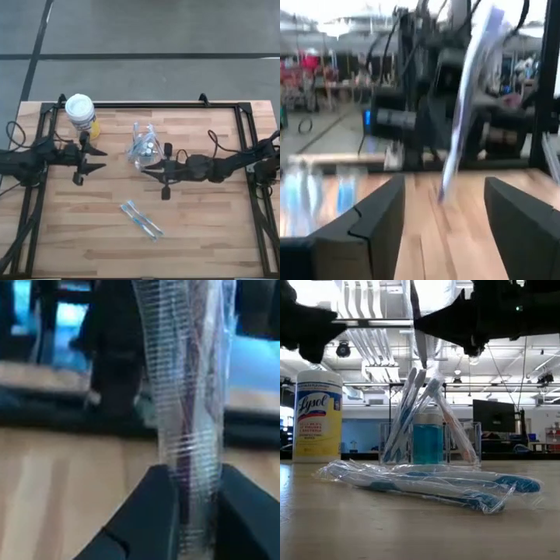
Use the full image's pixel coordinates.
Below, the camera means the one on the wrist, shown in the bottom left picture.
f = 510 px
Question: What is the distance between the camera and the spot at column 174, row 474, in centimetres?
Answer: Roughly 9.6 centimetres.

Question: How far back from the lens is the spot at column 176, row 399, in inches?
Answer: Roughly 3.8 inches.

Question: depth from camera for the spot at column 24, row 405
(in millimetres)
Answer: Roughly 539 millimetres.

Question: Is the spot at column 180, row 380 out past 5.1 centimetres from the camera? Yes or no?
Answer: Yes.

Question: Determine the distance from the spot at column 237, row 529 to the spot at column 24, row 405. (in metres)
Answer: Roughly 0.480 metres.

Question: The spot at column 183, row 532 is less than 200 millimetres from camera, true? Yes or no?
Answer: Yes.

